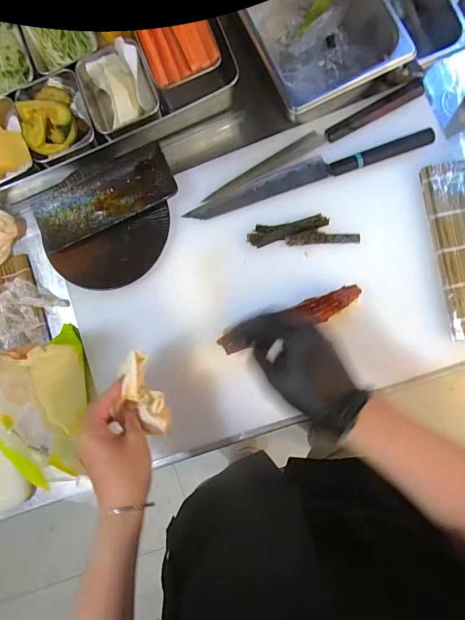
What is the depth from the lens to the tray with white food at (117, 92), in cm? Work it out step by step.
Edges: (101, 49), (135, 124)
Real span across the line of sight ~ 12.8 cm
Apparent span = sqrt((135 - 101)**2 + (124 - 49)**2) = 82 px
Focal length ~ 380 px
Depth = focal length * real span / apparent span = 380 * 12.8 / 82 = 59.3 cm
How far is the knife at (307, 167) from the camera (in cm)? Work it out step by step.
Edges: (183, 215), (433, 130)
Real span across the line of sight ~ 38.5 cm
Apparent span = sqrt((433 - 183)**2 + (215 - 130)**2) = 264 px
Depth = focal length * real span / apparent span = 380 * 38.5 / 264 = 55.4 cm
